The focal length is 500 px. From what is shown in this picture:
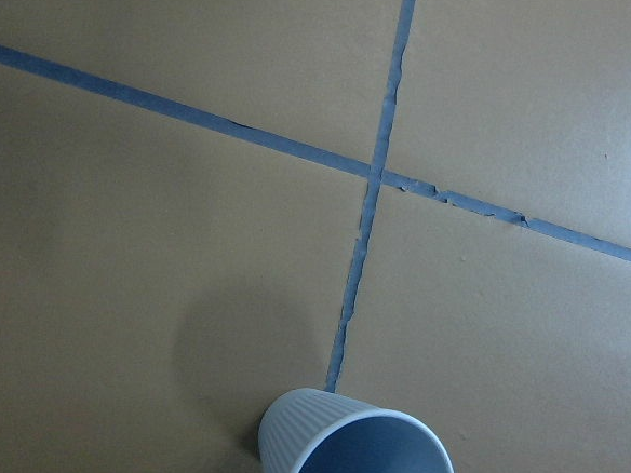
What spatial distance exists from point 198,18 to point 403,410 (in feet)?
0.951

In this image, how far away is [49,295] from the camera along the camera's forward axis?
28.0 cm

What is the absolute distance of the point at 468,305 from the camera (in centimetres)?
36.5

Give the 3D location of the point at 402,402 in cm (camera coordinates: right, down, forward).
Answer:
(6.0, 11.4, 34.4)

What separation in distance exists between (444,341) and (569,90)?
233mm

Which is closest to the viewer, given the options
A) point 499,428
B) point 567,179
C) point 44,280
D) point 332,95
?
point 44,280

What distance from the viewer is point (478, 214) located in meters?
0.372

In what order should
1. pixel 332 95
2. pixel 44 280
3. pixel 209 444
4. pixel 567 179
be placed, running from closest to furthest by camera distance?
pixel 44 280
pixel 209 444
pixel 332 95
pixel 567 179

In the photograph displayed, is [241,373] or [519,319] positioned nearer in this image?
[241,373]

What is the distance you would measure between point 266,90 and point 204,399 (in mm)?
197

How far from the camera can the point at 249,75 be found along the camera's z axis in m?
0.323

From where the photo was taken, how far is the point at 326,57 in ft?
1.117

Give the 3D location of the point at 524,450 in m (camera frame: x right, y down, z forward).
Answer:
(0.157, 0.161, 0.373)

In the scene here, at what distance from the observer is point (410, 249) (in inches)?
13.87

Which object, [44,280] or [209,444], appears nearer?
[44,280]

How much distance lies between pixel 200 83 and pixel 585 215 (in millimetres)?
314

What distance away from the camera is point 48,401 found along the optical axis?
27.6 cm

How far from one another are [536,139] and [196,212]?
268 mm

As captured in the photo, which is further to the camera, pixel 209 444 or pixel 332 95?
pixel 332 95

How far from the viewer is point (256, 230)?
0.318 meters

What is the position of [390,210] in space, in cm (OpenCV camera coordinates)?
(5.2, -1.8, 34.9)

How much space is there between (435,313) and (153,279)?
0.192 m

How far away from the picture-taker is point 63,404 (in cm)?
27.8
